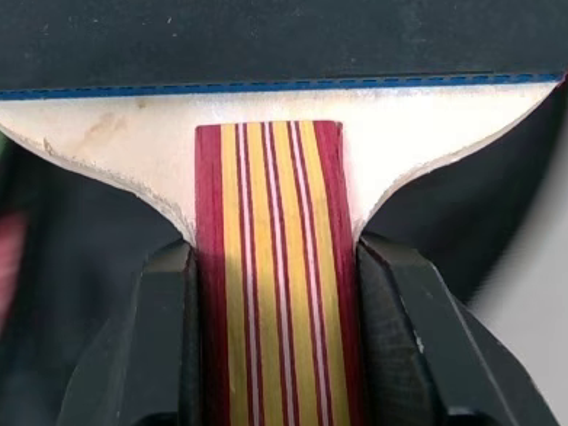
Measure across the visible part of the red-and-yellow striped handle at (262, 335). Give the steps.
Actual span ≈ 2.2 cm
Edge pixels: (205, 339), (358, 331)
Span in pixels = sqrt((358 - 205)^2 + (339 - 331)^2) = 153 px
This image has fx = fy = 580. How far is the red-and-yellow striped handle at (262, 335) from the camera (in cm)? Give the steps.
Depth = focal length * actual span / span in pixels = 580 * 2.2 / 153 = 8.3 cm
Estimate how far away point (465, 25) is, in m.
0.104
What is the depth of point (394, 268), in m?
0.076
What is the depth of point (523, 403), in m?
0.061
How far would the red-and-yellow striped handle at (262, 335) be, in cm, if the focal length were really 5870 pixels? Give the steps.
Depth = focal length * actual span / span in pixels = 5870 * 2.2 / 153 = 84.4 cm
